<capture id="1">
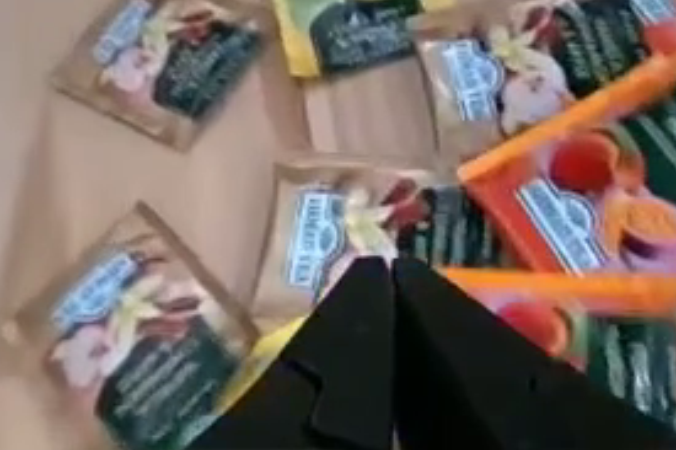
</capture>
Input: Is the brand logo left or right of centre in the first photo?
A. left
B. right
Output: B
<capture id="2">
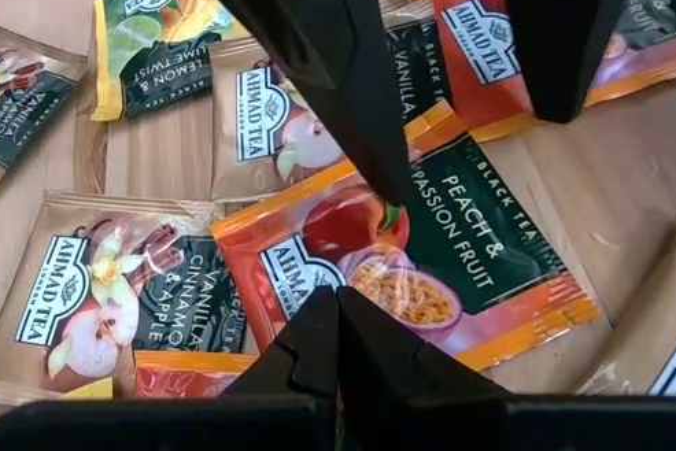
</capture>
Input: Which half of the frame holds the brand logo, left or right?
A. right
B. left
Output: B
